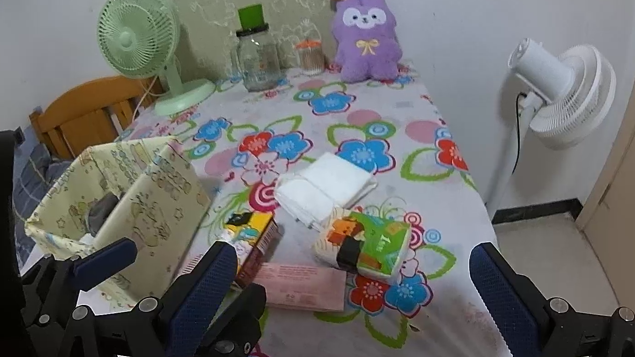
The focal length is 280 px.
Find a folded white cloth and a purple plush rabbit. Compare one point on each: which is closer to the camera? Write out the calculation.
Folded white cloth: pixel (325, 184), depth ≈ 28.2 cm
Purple plush rabbit: pixel (365, 36), depth ≈ 52.4 cm
Compare the depths: 28.2 < 52.4
Closer to the camera: folded white cloth
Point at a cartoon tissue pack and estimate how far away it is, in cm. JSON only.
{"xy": [252, 240], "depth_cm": 22.4}
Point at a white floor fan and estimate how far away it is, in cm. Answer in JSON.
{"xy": [559, 93], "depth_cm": 50.5}
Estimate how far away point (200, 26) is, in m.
0.600
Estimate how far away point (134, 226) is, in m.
0.178
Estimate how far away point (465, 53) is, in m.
0.659
